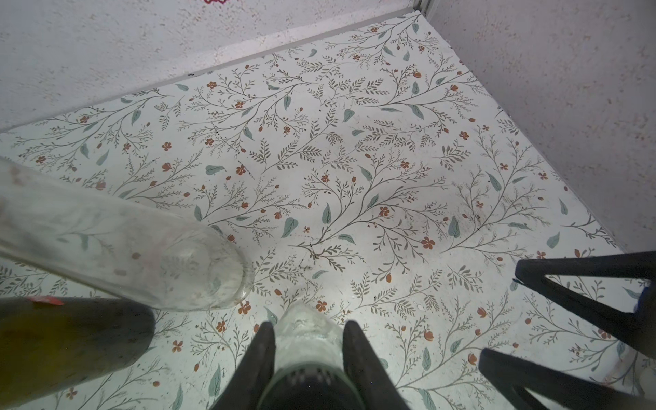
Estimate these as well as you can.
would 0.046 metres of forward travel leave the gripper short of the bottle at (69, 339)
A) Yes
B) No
A)
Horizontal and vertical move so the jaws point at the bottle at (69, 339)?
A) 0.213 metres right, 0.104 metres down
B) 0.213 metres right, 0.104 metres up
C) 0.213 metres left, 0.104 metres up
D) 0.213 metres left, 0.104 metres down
D)
